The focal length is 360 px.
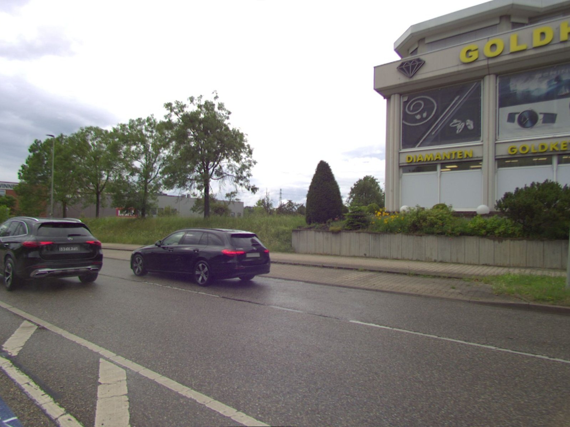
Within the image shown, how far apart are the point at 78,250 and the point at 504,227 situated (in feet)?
47.0

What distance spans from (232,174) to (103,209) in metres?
22.9

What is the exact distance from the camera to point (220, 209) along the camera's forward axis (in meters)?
74.2

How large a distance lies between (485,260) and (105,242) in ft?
44.0

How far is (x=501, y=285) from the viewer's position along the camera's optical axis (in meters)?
8.77

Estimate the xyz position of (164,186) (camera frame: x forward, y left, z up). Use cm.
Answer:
(2652, 922, 199)

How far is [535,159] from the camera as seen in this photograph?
64.5 ft

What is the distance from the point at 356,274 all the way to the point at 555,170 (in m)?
13.0

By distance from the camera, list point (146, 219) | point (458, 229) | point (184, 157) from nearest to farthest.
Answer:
point (458, 229) < point (184, 157) < point (146, 219)

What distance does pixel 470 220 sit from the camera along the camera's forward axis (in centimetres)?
1596

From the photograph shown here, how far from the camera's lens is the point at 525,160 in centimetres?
1992

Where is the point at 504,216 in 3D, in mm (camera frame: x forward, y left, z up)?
(15215, -9000, -106)

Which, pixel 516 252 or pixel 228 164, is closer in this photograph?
pixel 516 252

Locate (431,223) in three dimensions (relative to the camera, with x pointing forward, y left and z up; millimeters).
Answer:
(15612, -6242, -444)

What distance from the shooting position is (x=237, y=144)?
1092 inches

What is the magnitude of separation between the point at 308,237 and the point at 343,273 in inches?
285

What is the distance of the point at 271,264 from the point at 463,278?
594 cm

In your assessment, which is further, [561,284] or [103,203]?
[103,203]

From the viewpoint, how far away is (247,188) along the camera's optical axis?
86.4ft

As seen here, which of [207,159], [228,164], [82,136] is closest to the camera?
[207,159]

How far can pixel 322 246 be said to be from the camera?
1835cm

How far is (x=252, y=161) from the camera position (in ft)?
104
